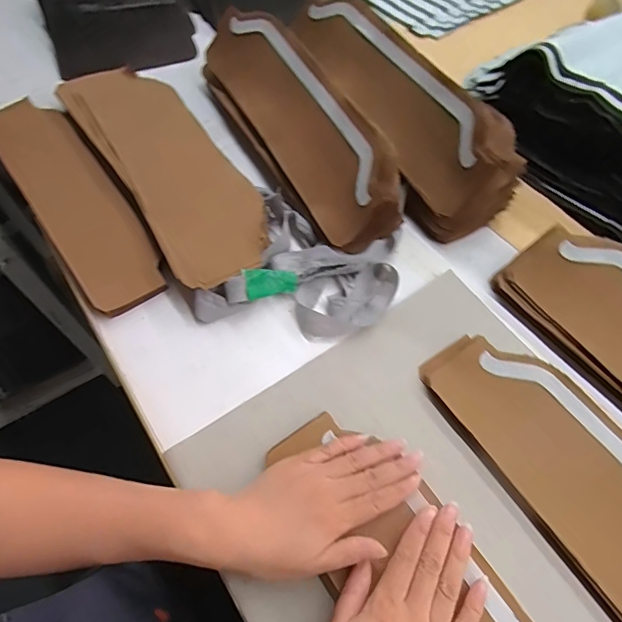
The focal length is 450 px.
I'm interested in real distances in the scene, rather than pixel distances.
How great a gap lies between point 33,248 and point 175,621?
43.35 inches

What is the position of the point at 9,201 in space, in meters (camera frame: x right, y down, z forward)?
(-0.773, -0.282, 1.153)

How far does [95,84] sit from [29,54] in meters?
0.436

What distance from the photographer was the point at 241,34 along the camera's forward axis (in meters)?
0.631

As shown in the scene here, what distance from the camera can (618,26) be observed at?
1.928 feet

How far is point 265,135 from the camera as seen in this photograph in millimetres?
576

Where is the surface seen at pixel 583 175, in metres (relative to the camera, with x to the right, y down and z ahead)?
(0.327, -0.163, 0.540)

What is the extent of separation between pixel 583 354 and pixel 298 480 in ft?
1.067

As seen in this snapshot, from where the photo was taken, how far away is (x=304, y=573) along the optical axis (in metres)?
0.336

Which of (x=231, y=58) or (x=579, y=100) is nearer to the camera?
(x=579, y=100)

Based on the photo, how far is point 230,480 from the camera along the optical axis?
401 millimetres

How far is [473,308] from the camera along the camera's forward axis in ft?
1.639

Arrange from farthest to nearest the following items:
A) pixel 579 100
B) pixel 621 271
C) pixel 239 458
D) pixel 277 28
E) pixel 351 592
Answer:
pixel 277 28, pixel 579 100, pixel 621 271, pixel 239 458, pixel 351 592

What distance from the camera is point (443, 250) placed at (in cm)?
54.5

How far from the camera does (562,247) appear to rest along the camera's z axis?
47.4cm

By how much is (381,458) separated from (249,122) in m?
0.468

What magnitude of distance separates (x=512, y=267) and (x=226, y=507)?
15.10 inches

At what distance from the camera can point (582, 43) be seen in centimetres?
56.2

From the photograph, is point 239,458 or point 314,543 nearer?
point 314,543

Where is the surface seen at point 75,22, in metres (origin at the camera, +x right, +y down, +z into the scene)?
(-0.380, -0.465, 0.725)

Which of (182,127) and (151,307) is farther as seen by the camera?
(182,127)

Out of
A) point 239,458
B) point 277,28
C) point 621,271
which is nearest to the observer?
point 239,458

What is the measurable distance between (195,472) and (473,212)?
0.406 meters
